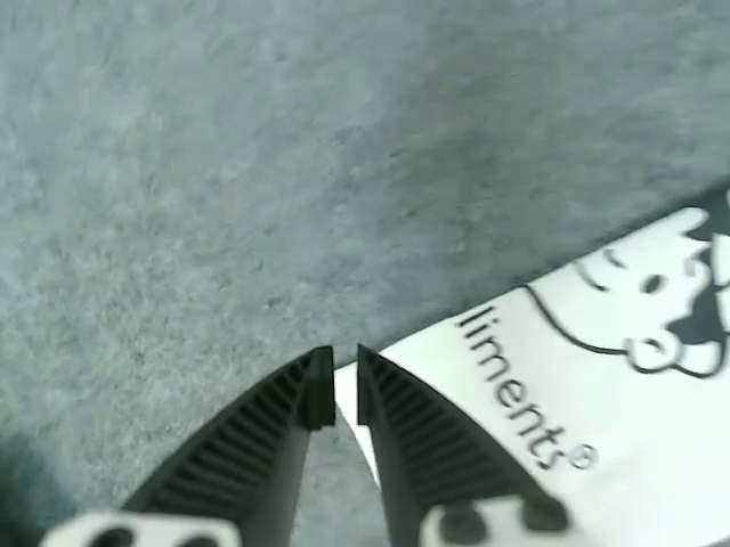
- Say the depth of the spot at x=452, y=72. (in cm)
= 25.0
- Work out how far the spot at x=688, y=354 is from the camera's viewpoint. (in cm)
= 23.8
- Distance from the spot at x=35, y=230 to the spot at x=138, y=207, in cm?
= 5.4
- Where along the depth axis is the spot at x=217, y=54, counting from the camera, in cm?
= 25.8
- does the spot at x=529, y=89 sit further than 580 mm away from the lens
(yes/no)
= no
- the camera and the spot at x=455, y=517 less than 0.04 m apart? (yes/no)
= no
